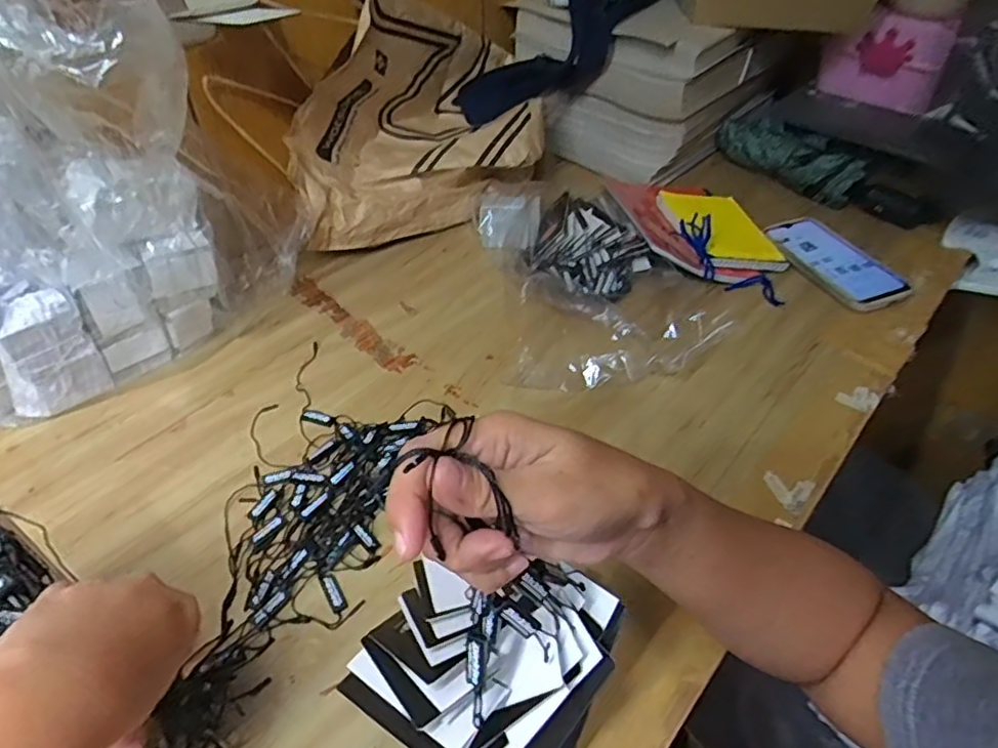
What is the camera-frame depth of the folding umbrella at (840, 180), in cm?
79.2
